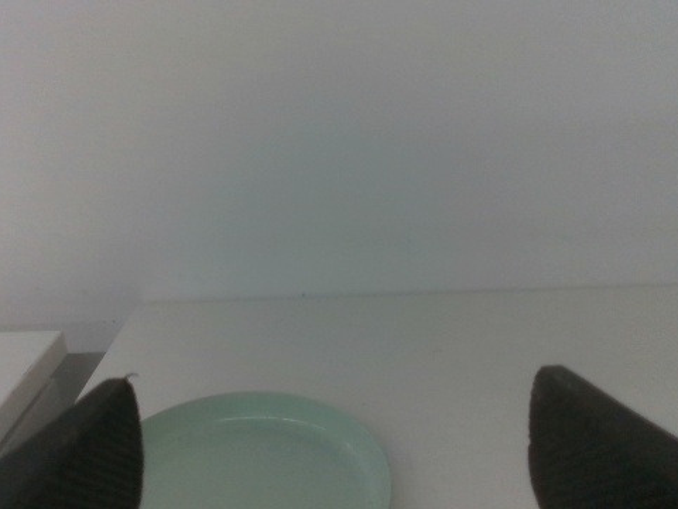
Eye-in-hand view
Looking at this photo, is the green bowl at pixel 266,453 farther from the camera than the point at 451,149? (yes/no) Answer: no
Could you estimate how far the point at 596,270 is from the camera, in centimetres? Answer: I'd estimate 64.9 centimetres.
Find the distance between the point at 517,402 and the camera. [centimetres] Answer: I'd say 46.9 centimetres.
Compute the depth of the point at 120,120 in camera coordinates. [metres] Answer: Its depth is about 0.591 metres.
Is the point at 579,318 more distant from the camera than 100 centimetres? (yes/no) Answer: no
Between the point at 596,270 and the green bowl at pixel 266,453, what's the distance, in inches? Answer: I'd say 15.7 inches.
